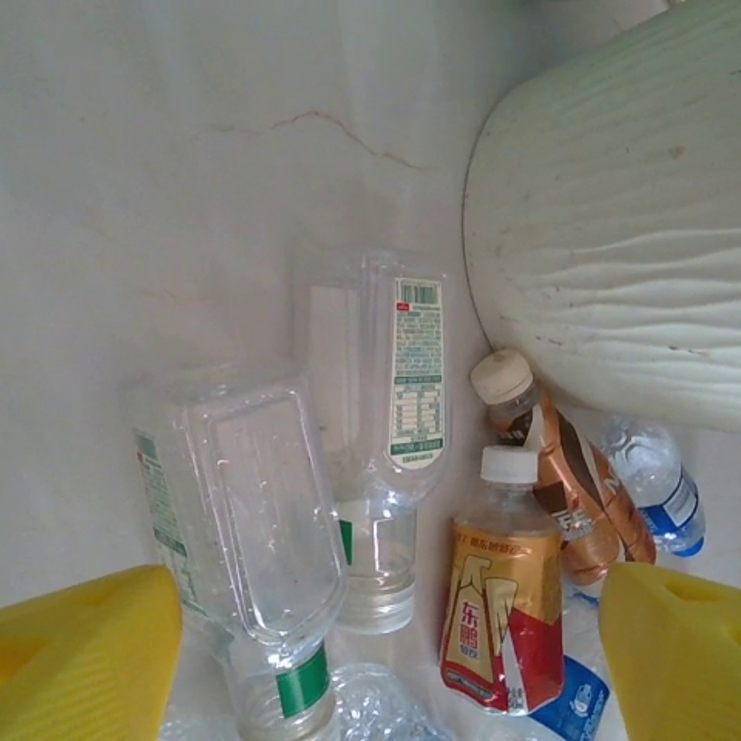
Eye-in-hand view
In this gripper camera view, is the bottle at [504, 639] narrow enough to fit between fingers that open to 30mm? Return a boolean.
False

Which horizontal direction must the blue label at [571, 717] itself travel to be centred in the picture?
left

